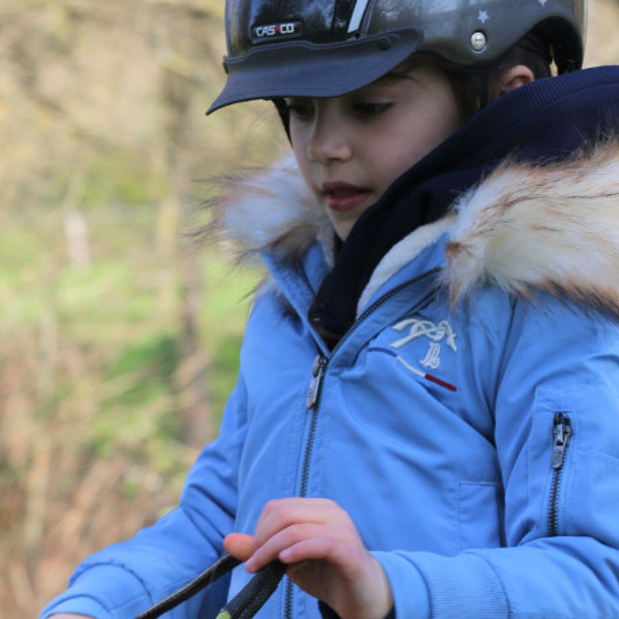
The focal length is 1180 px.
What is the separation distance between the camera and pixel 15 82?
1081 centimetres

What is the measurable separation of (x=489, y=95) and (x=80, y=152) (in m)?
8.96

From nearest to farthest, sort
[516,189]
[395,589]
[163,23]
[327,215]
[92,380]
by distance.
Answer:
[395,589]
[516,189]
[327,215]
[92,380]
[163,23]

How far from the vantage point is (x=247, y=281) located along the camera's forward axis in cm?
946

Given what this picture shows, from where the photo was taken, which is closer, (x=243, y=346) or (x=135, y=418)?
(x=243, y=346)

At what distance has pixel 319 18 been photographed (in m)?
2.02

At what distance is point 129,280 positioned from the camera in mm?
9813

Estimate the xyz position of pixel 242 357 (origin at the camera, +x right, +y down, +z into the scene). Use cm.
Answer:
(-13, 9, 226)

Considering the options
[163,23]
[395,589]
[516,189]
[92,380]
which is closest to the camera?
[395,589]

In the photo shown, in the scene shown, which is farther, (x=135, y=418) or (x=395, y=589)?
(x=135, y=418)

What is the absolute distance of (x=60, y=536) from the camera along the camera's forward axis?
6.73 metres

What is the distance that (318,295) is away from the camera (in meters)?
2.17

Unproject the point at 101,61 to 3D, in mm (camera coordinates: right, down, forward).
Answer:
(-2041, -2427, 11639)

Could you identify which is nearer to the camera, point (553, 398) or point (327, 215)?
point (553, 398)

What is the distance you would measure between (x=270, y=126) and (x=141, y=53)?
386 centimetres

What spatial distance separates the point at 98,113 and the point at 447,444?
10793 mm

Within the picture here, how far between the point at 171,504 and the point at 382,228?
5451 mm

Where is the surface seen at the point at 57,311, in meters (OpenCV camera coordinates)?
(-1.66, 0.01, 7.80)

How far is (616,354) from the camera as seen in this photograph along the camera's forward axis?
68.9 inches

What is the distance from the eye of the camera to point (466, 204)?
6.18 feet

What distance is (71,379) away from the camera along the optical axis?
7.19 meters

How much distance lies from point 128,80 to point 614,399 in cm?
1110

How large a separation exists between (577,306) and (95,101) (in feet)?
34.8
